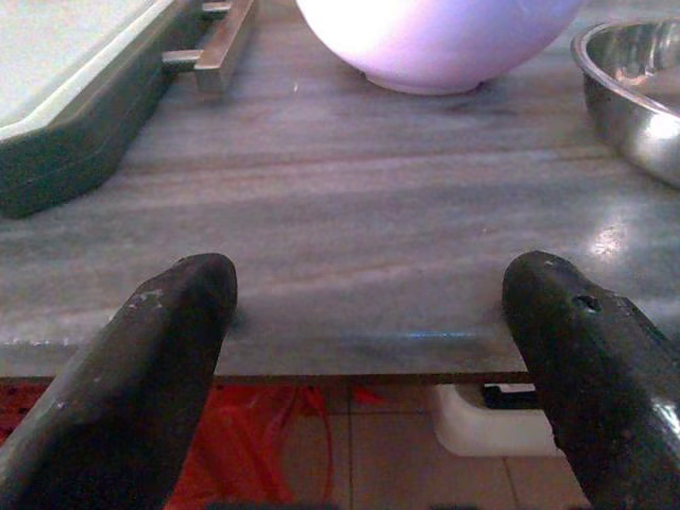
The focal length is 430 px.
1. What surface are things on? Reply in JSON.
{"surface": "grey streaked stone-like countertop"}
2. The spot at column 15, row 78: more than 4.7in from the lens or not?
Yes.
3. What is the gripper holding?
The gripper is open and isn't holding anything.
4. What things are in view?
A pale purple bowl, a shiny metal bowl, a dark-edged object with a metal handle, something red and a white object below the counter, and two black gripper fingers are in view.
5. Depth estimate for the spot at column 622, row 347, please. (Unit: inches) Reply in plain English.
It's about 2.5in away.
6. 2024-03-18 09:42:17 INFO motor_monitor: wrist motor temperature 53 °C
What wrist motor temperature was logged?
53 °C
